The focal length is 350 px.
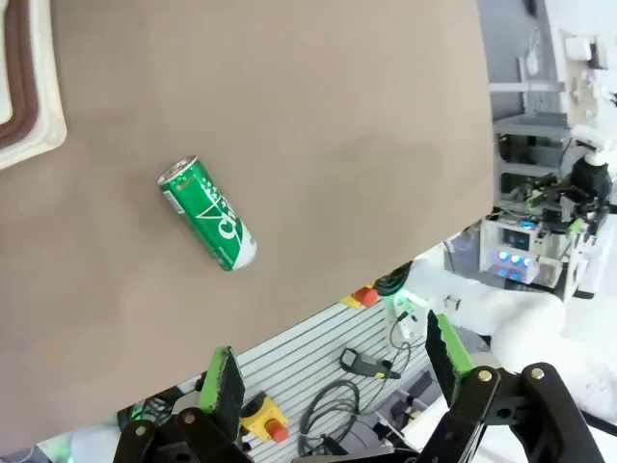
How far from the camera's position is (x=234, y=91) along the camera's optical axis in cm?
37.7

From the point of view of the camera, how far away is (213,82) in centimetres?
35.9

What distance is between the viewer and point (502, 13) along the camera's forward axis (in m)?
1.949

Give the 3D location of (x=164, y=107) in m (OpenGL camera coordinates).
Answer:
(-0.165, 0.155, -0.336)

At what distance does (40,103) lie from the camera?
0.821ft

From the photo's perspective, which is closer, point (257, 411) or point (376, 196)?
point (376, 196)

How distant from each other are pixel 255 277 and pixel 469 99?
56.8 cm

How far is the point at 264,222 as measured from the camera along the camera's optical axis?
1.470 ft

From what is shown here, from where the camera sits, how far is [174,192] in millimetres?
328

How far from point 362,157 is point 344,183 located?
5.2 centimetres

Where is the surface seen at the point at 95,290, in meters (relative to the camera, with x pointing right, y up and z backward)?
(-0.249, -0.047, -0.340)

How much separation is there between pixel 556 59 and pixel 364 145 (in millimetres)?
3170

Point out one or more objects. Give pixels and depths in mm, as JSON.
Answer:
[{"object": "can", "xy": [207, 213], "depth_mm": 351}, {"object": "basket", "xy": [43, 116], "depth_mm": 257}]

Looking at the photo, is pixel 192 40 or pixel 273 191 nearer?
pixel 192 40

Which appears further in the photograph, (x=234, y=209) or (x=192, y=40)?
(x=234, y=209)

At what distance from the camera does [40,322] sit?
0.304 meters

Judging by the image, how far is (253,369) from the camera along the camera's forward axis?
0.651m

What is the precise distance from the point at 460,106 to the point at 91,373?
777mm
